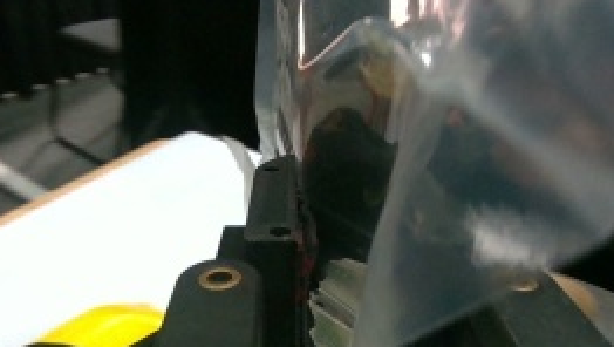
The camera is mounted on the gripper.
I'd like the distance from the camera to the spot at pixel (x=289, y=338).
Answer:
8.5 cm, roughly.
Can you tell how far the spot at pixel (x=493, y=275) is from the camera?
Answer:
Roughly 7.7 cm.
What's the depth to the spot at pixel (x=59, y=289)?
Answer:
Estimated at 43.5 cm.
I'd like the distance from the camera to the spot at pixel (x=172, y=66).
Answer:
About 138.2 cm.
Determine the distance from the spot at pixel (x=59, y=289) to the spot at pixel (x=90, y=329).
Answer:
That's roughly 7.7 cm.
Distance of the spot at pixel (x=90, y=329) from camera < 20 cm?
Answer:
no
